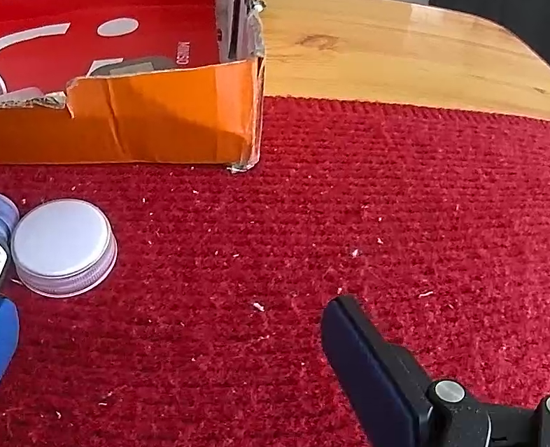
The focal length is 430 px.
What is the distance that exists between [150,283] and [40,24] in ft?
0.89

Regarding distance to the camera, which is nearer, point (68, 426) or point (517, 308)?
point (68, 426)

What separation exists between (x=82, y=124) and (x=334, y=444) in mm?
146

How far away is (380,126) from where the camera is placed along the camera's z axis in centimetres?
23.4

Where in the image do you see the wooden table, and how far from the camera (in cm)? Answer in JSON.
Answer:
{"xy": [415, 45], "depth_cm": 34.3}

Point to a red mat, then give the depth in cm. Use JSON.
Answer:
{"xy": [311, 227], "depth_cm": 17.7}

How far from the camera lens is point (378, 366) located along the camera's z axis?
88mm

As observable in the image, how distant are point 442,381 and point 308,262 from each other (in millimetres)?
89

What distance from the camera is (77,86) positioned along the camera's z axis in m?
0.13

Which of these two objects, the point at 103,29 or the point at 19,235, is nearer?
the point at 19,235

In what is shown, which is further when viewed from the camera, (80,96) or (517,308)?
(517,308)

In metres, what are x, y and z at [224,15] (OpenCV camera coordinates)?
(-0.033, -0.158, 0.301)

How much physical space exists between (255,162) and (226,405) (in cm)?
11.2

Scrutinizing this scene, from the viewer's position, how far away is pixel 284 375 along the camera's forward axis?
132 mm

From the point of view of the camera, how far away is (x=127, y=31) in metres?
0.28

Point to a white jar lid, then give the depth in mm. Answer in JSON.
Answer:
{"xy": [66, 248], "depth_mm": 137}

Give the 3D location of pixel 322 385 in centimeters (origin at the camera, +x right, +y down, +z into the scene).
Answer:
(1.7, 5.1, 13.1)

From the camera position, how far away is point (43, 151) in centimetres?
16.8

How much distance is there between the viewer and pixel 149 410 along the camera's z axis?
0.12m

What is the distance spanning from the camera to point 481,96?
29.4 centimetres
